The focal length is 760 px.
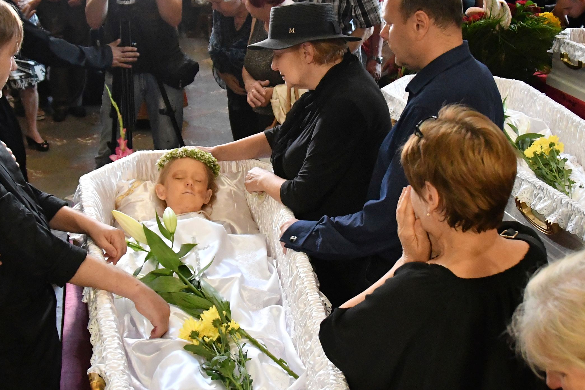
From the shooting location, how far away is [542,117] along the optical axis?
4.34 meters

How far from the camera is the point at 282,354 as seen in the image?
2.50 meters

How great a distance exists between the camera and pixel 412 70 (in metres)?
2.72

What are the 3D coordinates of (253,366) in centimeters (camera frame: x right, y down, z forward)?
(-12, 53, 236)

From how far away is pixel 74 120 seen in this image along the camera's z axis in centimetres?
695

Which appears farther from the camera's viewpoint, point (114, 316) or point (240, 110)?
point (240, 110)

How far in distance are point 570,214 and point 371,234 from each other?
41.5 inches

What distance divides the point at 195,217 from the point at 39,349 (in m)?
0.94

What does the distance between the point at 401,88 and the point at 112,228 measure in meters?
2.22

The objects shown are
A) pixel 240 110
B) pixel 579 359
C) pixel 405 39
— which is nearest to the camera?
pixel 579 359

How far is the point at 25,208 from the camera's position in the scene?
221 cm

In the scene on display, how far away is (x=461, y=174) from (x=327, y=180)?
3.54ft

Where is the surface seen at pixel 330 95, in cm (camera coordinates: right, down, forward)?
(14, -37, 276)

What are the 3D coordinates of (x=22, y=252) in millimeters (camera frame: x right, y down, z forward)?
(-773, 164, 2184)

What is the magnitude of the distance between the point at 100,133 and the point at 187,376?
3321 millimetres

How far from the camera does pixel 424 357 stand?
1.76 m

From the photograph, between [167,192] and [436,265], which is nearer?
[436,265]

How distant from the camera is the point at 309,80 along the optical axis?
2842 millimetres

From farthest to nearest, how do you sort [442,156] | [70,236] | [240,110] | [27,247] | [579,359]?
[240,110] > [70,236] > [27,247] > [442,156] > [579,359]

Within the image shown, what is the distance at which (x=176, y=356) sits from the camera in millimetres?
2372

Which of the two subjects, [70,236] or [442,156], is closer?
[442,156]

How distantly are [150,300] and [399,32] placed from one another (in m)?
1.25

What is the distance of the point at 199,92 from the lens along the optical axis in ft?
25.5
